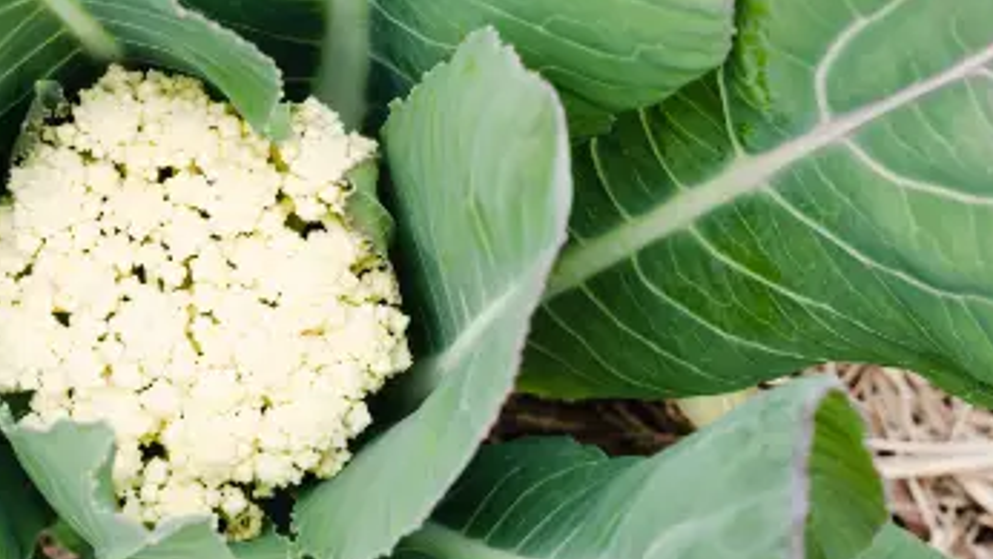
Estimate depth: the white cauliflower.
85.6 cm.
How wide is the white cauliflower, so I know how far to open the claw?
13.0 cm.
